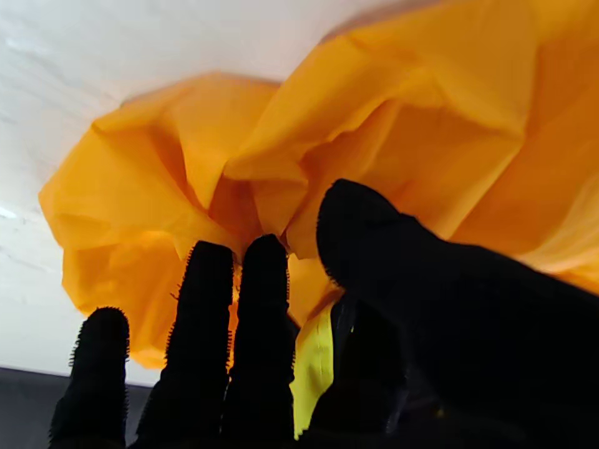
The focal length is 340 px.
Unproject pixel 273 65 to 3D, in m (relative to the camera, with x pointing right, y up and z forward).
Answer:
(-0.007, 0.044, 0.093)

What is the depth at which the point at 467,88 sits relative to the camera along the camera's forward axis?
0.306ft

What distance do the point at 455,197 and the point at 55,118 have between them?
0.132 metres

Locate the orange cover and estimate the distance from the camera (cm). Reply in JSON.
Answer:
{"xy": [443, 125], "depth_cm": 10.1}

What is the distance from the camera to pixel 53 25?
8.3cm

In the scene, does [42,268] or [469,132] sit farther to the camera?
[42,268]

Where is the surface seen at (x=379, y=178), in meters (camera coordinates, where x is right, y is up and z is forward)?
(0.024, 0.014, 0.108)

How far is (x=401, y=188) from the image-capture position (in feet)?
0.366

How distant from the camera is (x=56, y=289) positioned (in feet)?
0.696

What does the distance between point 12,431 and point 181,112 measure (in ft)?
1.757

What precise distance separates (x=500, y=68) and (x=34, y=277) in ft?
0.832

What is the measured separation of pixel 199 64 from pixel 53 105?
0.051m

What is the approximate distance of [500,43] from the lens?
0.088 metres

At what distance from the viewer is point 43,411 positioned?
0.425m

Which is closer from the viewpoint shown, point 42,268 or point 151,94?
point 151,94

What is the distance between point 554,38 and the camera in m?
0.088

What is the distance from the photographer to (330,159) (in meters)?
0.105
